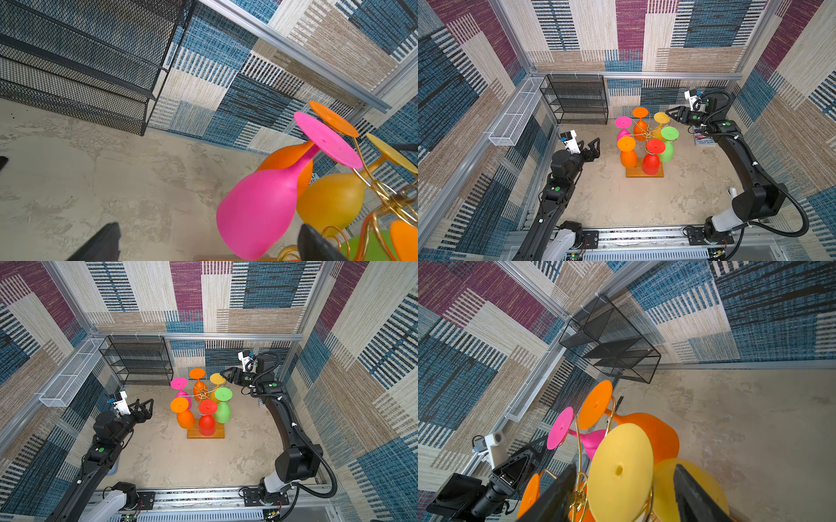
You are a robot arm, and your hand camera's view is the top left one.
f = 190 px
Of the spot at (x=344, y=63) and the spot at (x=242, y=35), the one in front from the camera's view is the spot at (x=242, y=35).
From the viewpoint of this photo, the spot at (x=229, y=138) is 756 mm away.
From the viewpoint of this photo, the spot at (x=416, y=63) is 665 mm away.
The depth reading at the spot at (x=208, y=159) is 629 mm.
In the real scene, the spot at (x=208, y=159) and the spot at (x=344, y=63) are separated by 542 mm, point to point.
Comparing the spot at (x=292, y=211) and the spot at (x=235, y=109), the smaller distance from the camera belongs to the spot at (x=292, y=211).
